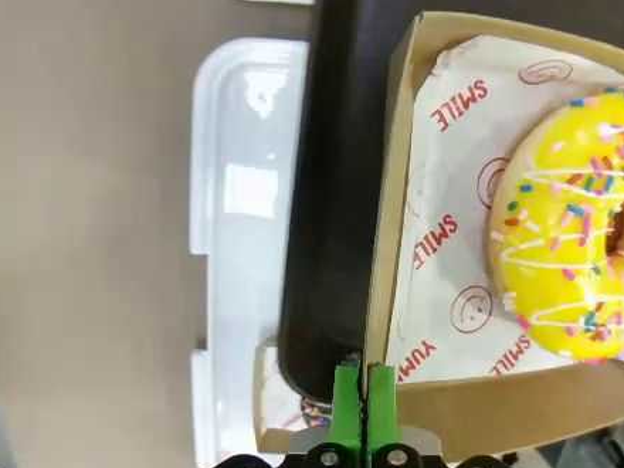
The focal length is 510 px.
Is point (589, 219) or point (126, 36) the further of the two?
point (126, 36)

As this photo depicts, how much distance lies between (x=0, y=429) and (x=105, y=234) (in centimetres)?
168.4

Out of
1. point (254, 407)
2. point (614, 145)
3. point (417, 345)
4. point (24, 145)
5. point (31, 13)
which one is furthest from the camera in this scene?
point (254, 407)

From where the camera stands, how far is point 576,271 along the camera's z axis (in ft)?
0.492

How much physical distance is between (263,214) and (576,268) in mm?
320

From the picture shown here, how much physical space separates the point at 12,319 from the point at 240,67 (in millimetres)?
353

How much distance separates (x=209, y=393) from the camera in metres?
0.477

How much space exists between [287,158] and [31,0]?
27.6 cm

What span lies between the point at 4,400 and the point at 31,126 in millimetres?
324

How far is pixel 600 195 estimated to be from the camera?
0.475 feet

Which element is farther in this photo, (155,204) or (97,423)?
(97,423)

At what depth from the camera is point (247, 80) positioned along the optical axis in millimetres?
396

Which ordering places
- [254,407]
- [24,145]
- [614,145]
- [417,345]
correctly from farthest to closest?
[254,407] → [24,145] → [417,345] → [614,145]

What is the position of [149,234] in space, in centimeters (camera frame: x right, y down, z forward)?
(-14.8, 0.0, 45.2)

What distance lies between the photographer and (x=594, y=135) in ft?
0.470

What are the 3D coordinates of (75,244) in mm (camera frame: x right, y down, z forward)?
(-224, 8, 453)

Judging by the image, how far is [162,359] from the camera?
1.620ft

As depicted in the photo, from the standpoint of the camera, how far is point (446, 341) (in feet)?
0.619

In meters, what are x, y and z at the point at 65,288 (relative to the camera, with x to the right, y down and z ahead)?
(-0.244, 0.051, 0.467)

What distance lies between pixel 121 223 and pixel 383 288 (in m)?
0.358

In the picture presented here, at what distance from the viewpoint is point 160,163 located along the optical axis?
1.416ft

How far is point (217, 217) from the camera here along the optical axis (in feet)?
1.428

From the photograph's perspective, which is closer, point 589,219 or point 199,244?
point 589,219
